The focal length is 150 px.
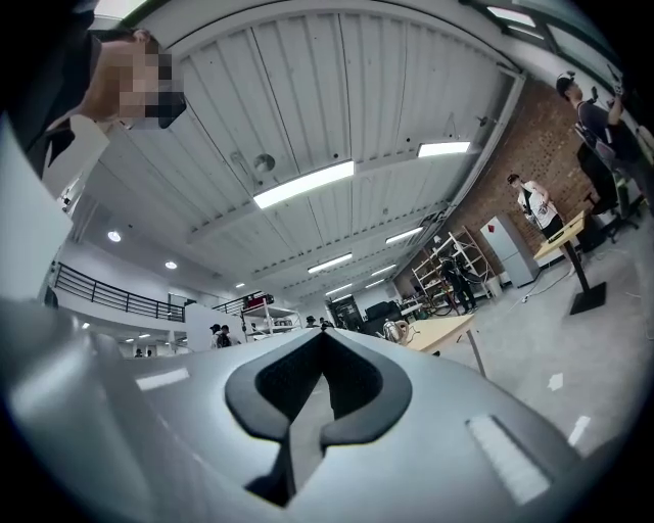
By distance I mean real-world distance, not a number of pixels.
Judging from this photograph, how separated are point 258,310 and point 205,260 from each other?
3.183ft

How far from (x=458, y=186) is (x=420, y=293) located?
268.7 centimetres

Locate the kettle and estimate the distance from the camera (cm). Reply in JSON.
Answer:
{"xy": [396, 328], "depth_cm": 75.0}

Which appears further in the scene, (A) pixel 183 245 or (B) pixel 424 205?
(B) pixel 424 205

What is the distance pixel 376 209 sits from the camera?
7.162 ft

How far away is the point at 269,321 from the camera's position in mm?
1867

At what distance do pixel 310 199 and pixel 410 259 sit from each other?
3.292 metres

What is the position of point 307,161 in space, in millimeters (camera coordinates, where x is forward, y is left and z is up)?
(1223, 166, 862)

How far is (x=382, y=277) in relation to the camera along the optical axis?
13.396ft

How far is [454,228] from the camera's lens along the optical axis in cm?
272.5

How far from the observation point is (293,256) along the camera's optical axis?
259.4 centimetres

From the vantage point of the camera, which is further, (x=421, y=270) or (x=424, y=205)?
(x=421, y=270)

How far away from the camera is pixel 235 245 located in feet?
6.022

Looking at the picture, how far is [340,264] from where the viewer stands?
3.434 metres

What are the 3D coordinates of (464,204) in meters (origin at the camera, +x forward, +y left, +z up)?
(2.248, -2.602, 1.036)

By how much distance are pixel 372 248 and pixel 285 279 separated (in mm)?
2036

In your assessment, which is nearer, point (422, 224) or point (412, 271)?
point (422, 224)

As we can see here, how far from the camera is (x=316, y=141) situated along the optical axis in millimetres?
1083
